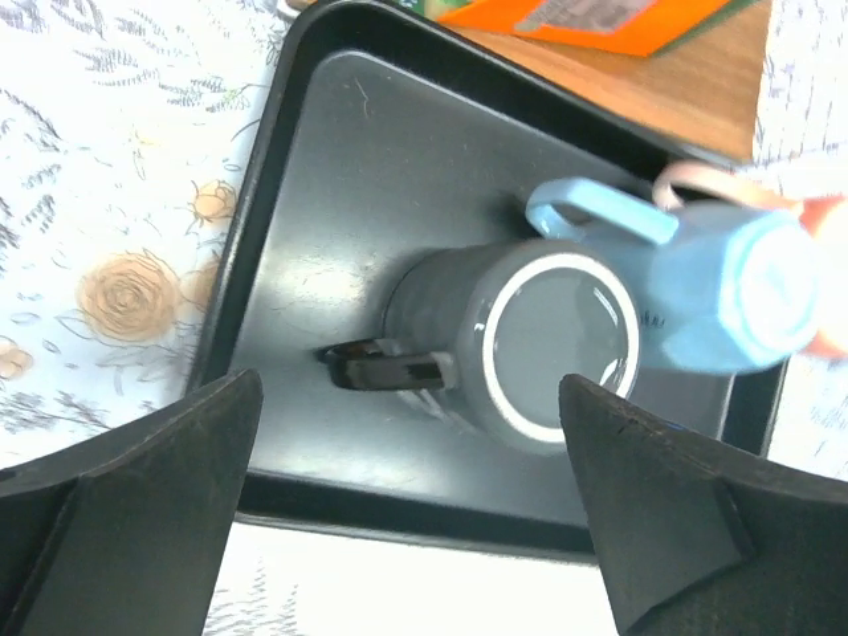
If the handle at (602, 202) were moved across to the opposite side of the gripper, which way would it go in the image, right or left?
Left.
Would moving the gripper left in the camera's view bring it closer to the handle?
No.
